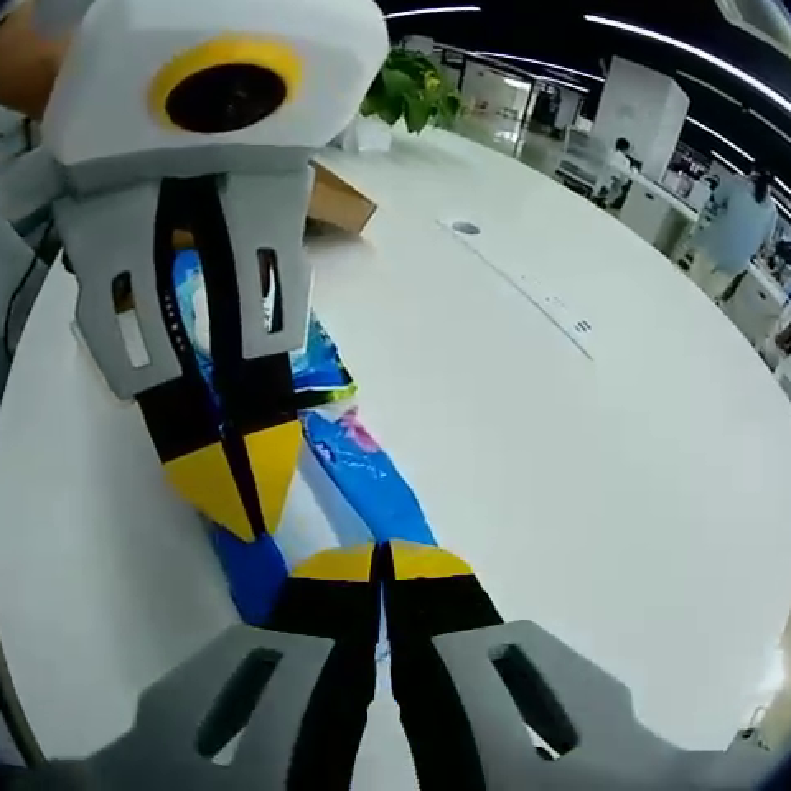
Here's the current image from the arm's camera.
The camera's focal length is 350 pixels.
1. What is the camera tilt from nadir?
38 deg
